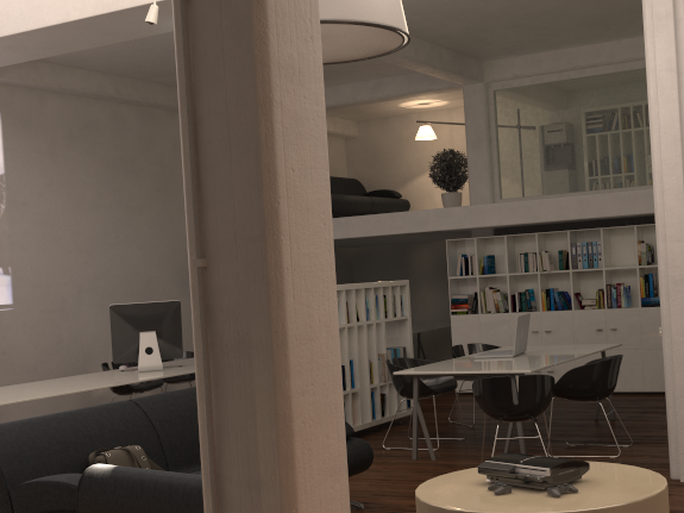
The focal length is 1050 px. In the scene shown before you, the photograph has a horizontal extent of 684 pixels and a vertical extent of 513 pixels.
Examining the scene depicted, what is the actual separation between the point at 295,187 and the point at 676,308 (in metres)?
6.20

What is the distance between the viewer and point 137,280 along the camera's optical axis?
17.3m

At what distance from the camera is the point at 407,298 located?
14.1 meters

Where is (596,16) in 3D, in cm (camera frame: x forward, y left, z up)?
(1420, -346, 327)

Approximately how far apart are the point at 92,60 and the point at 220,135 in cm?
1245

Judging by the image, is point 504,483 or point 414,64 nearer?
point 504,483

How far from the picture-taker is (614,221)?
15.9m

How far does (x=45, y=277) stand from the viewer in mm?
15750

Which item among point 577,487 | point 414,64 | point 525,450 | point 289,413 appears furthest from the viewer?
point 414,64

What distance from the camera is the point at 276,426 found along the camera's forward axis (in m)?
3.64

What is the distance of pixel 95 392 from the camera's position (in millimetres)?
16404

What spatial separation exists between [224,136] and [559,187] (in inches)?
526

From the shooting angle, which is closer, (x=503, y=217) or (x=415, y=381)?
(x=415, y=381)

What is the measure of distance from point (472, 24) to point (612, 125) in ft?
10.2

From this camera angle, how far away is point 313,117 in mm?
3880

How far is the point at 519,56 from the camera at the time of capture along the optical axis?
656 inches

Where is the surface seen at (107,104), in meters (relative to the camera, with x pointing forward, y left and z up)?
(17.05, 3.68, 2.40)

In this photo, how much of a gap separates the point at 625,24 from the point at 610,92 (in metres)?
1.49

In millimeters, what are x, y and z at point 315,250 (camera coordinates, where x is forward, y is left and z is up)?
(3837, 93, 21)

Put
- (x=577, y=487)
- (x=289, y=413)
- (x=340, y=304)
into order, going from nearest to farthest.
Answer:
(x=289, y=413) → (x=577, y=487) → (x=340, y=304)

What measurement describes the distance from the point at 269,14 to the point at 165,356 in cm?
1062

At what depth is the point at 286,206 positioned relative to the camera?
3.70 meters

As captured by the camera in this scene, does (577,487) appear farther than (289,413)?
Yes
